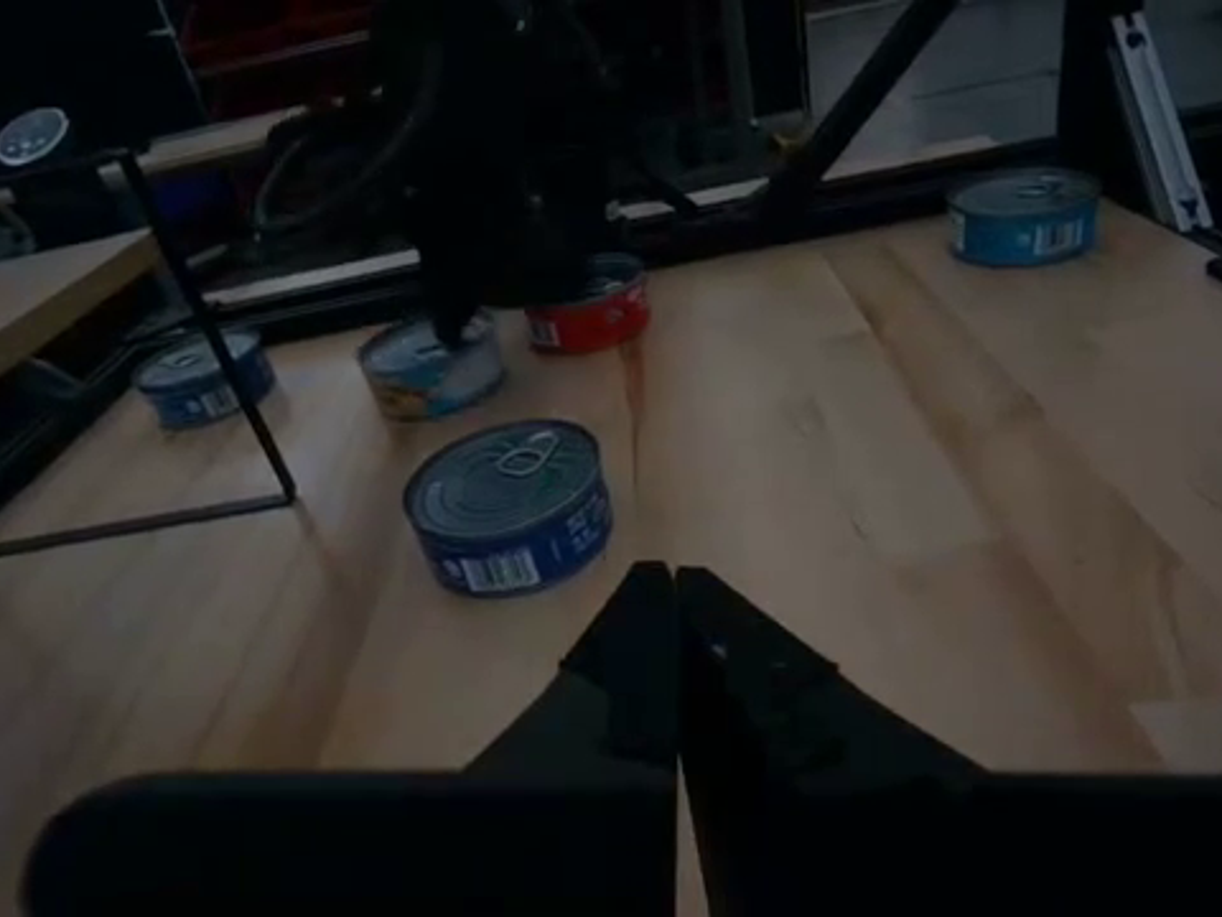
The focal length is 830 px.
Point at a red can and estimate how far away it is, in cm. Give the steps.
Position in the image: (586, 327)
Edges: (527, 309), (646, 299)
Apparent span = sqrt((646 - 527)**2 + (309 - 299)**2) = 119 px
Actual span ~ 7.3 cm
Depth = focal length * actual span / apparent span = 830 * 7.3 / 119 = 50.9 cm
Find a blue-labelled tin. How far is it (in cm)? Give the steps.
Position in the image: (507, 500)
Edges: (419, 533), (604, 487)
Apparent span = sqrt((604 - 419)**2 + (533 - 487)**2) = 191 px
Actual span ~ 7.5 cm
Depth = focal length * actual span / apparent span = 830 * 7.5 / 191 = 32.6 cm
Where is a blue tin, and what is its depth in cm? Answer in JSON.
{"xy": [184, 385], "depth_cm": 51.1}
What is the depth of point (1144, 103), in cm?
50.6
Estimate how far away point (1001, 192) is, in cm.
50.1
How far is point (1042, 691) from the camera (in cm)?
24.2
